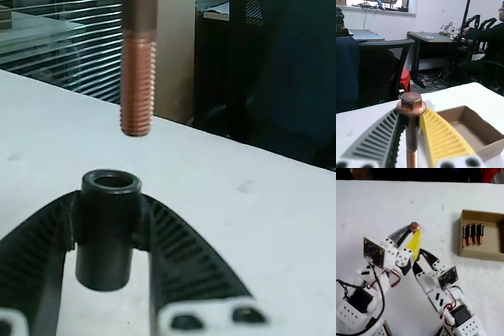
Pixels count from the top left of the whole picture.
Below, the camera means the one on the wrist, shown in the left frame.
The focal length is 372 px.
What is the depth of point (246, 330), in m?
0.07
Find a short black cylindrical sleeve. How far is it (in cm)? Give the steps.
Location: (109, 236)
Opposite edges: (81, 228), (132, 233)
Size in pixels = √((132 − 81)² + (233 − 228)²) = 51 px
True size ≈ 1.6 cm
Distance = focal length × true size ÷ size in pixels = 372 × 1.6 ÷ 51 = 11.7 cm
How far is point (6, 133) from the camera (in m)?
0.47
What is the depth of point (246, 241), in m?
0.31
